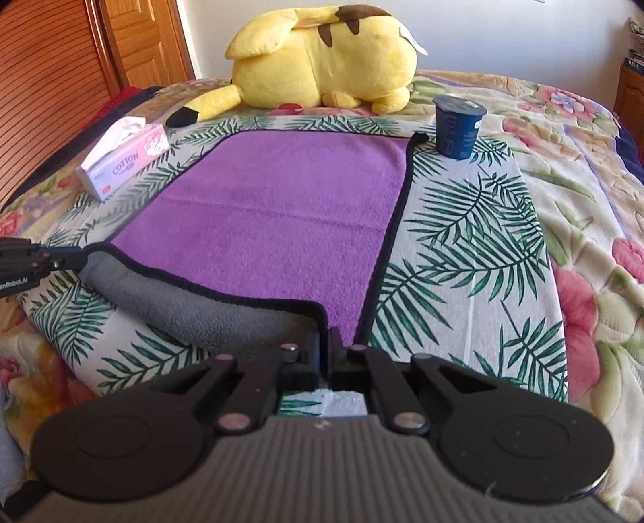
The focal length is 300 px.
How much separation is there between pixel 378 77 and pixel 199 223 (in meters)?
0.406

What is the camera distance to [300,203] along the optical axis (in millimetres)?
282

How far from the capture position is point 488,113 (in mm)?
483

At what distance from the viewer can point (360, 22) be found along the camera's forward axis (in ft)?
1.357

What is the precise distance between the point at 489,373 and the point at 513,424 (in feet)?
0.441

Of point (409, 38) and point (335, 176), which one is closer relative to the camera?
point (335, 176)

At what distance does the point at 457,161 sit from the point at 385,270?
8.08 inches

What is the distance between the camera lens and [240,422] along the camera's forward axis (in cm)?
5.4

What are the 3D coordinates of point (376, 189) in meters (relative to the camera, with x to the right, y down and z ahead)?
(0.052, -0.074, 0.286)

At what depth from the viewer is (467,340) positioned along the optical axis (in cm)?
17.7

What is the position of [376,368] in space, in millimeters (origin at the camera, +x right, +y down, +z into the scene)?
(15, 30, 81)

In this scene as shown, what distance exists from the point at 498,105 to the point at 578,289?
498 millimetres

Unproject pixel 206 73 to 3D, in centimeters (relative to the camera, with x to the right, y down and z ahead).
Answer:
(-77.2, -125.4, 155.5)

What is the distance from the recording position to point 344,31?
42.6 centimetres

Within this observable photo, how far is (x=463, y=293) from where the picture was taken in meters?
0.203

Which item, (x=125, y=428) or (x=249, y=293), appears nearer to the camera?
(x=125, y=428)

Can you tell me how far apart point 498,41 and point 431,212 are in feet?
4.631

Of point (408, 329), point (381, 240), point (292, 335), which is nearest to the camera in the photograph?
point (292, 335)

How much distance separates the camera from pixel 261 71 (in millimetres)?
481

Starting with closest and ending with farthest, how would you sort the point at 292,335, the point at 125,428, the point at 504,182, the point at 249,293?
1. the point at 125,428
2. the point at 292,335
3. the point at 249,293
4. the point at 504,182

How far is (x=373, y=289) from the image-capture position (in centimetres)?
20.9

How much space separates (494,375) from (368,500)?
163mm

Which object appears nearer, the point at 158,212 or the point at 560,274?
the point at 560,274
